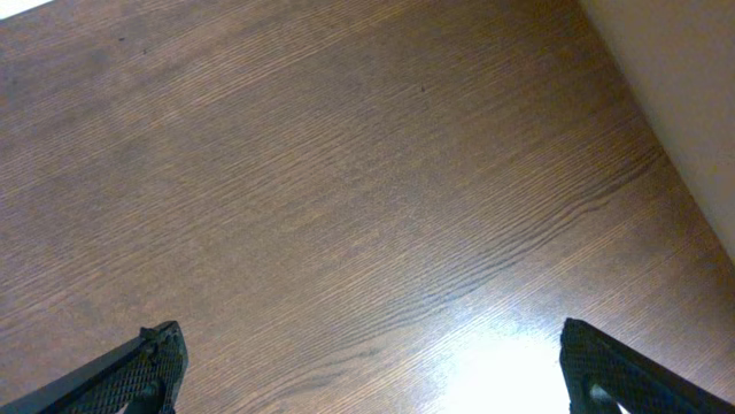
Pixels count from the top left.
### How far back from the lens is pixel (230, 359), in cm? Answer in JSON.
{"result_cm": 32.2}

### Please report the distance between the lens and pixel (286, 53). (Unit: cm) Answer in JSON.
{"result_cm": 36.1}

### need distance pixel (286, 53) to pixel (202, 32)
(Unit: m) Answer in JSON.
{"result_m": 0.081}

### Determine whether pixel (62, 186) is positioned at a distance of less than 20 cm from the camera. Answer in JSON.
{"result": false}

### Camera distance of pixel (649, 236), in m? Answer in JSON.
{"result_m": 0.387}

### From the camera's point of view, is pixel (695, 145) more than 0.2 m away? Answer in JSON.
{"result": true}

